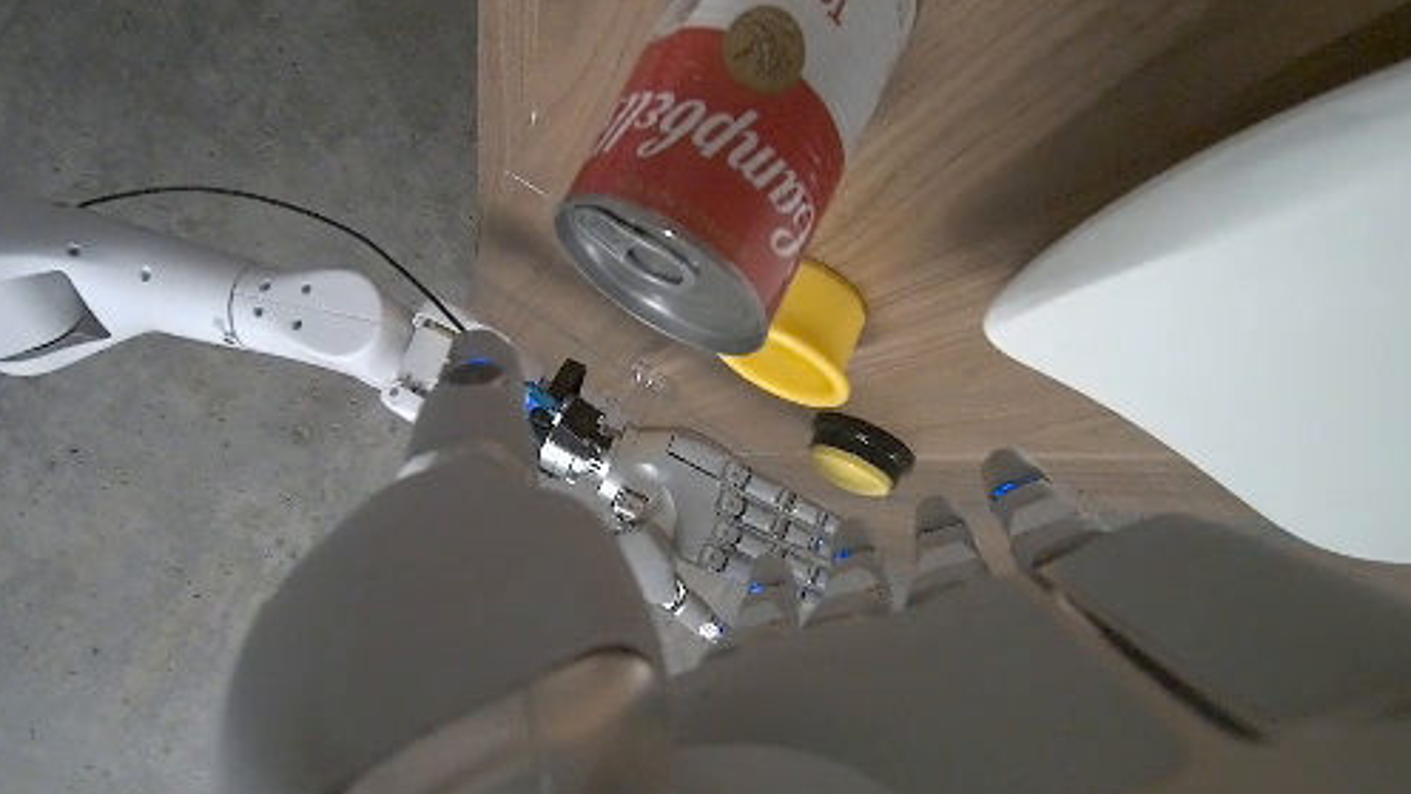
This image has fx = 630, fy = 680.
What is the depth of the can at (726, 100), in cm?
15.9
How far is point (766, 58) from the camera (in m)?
0.152
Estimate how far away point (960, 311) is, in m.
0.304
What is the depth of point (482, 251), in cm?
63.1
